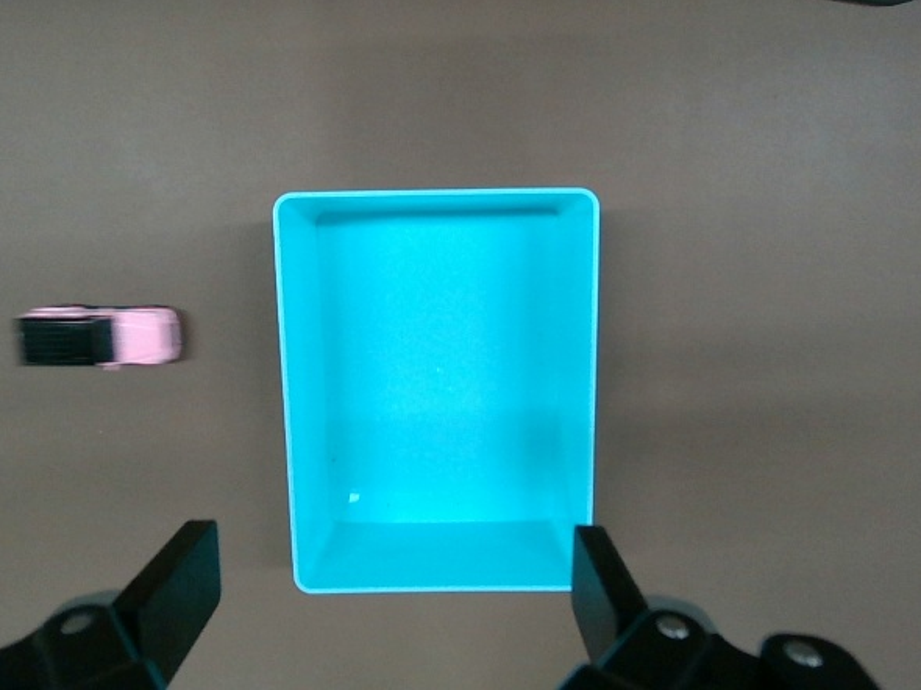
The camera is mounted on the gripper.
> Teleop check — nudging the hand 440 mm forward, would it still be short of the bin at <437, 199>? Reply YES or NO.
NO.
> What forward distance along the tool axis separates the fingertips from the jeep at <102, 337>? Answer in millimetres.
Roughly 348 mm.
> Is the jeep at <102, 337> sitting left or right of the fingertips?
Left.
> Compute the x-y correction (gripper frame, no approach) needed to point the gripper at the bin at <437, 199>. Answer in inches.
Right by 0.4 in, up by 4.5 in.
